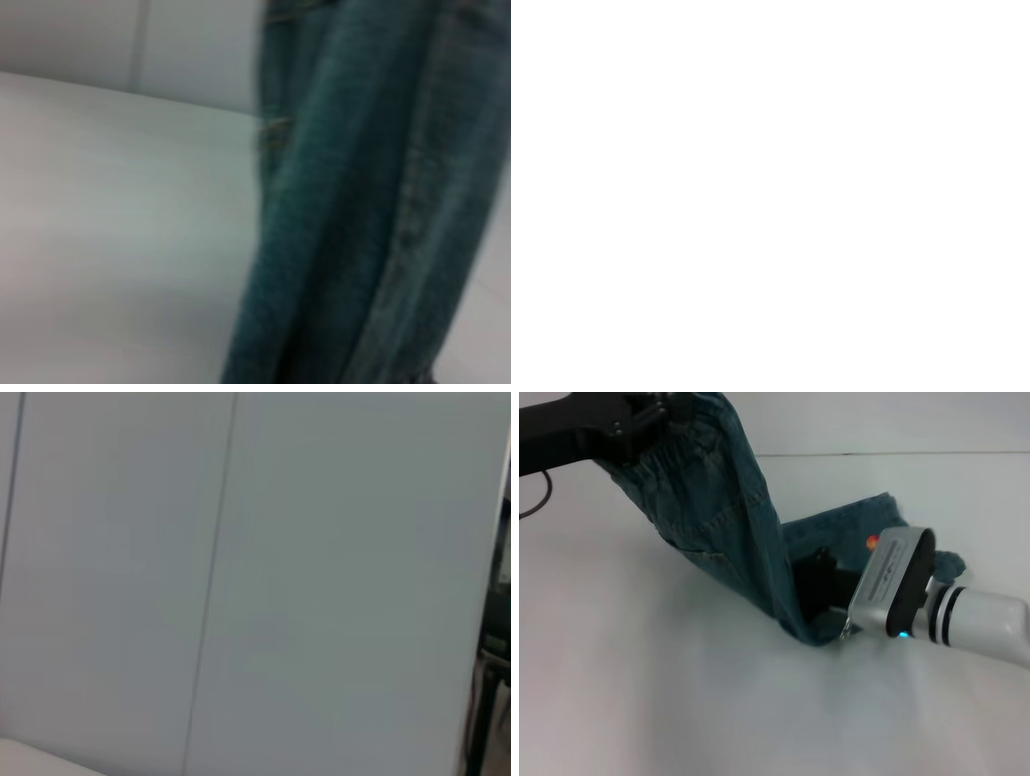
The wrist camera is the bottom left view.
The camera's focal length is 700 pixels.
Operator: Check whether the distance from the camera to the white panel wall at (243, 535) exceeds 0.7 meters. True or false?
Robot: True
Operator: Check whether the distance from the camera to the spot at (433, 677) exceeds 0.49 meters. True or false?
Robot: True
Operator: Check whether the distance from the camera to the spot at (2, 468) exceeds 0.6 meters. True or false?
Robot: True
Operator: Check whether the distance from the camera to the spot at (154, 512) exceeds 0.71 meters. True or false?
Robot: True
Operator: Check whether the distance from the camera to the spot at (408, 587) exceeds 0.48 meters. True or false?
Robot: True
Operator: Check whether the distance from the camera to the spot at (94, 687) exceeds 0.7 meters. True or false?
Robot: True
